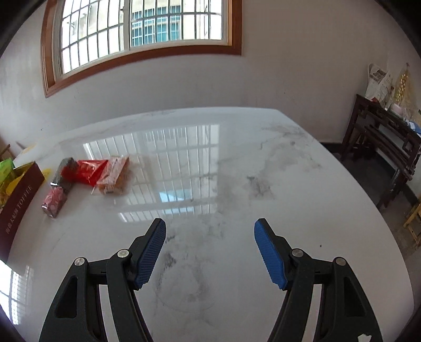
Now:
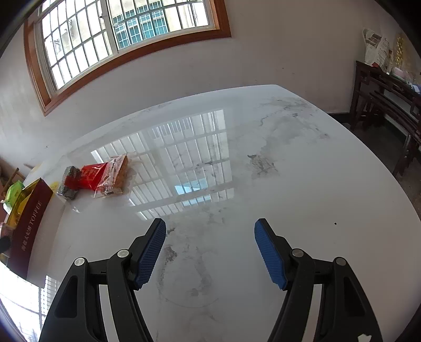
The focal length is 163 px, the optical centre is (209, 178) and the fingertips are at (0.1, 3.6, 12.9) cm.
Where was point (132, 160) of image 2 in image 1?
[133, 163]
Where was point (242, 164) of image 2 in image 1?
[241, 184]
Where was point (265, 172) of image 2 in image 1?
[261, 194]
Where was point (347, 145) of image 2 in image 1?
[337, 178]
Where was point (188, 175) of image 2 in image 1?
[184, 184]
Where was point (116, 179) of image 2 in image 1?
[117, 179]
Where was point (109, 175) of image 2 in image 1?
[110, 174]
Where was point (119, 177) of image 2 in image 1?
[120, 178]
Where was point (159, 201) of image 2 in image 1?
[157, 204]
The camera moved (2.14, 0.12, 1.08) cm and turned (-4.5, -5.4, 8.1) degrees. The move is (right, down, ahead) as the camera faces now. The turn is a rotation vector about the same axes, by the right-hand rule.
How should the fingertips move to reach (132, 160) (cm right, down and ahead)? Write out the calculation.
In image 1: (133, 163)
Lens distortion: small
With the camera's turn undone = (133, 163) rotated by (4.5, 5.4, -8.1) degrees = (148, 160)
Parallax in x = 148 − 132 = 16 px
Pixels from centre = 148 − 209 = -61 px
Depth = (focal length × move right − pixels from centre × move ahead) / parallax = (163 × 2.14 − (-61) × 1.08) / 16 = (348.82 − (-65.88)) / 16 = 414.7 / 16 = 25.9 cm
Right of the camera ≈ -13.4 cm
Down from the camera ≈ -3.2 cm
From the fingertips = (right, down, depth) − fingertips = (-13.4, -3.2, 25.9) − (0.1, 3.6, 12.9) = (-13.5, -6.8, 13.0) cm
Between the fingers? no
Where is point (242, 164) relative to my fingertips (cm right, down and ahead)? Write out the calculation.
In image 1: (241, 184)
Lens distortion: small
With the camera's turn undone = (241, 184) rotated by (4.5, 5.4, -8.1) degrees = (257, 165)
Parallax in x = 257 − 242 = 15 px
Pixels from centre = 257 − 209 = 48 px
Depth = (focal length × move right − pixels from centre × move ahead) / parallax = (163 × 2.14 − 48 × 1.08) / 15 = (348.82 − 51.84) / 15 = 296.98 / 15 = 19.8 cm
Right of the camera = (x − centre x) × depth / focal length = (242 − 209) × 19.8 / 163 = 4.0 cm
Down from the camera = (y − centre y) × depth / focal length = (164 − 178) × 19.8 / 163 = -1.7 cm
From the fingertips = (right, down, depth) − fingertips = (4.0, -1.7, 19.8) − (0.1, 3.6, 12.9) = (3.9, -5.3, 6.9) cm
Between the fingers? no
